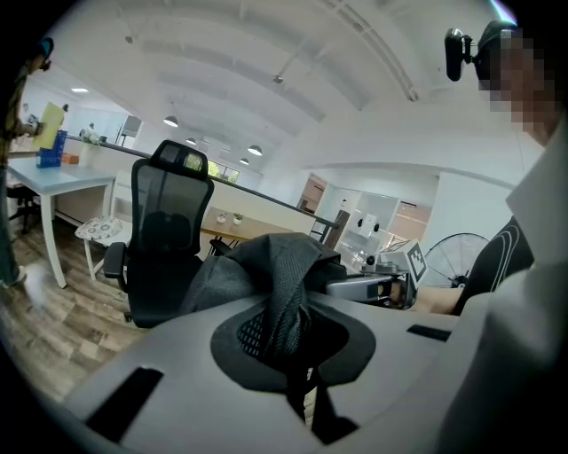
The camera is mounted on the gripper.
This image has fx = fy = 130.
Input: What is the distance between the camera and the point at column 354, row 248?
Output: 3.70 meters
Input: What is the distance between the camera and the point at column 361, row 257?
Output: 3.45 meters
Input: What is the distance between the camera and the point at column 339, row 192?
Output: 4.55 meters
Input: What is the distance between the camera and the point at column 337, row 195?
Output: 4.59 meters
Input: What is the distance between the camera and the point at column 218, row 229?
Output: 0.81 meters
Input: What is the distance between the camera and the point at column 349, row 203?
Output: 4.16 meters
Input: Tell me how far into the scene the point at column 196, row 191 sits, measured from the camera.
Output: 0.80 meters
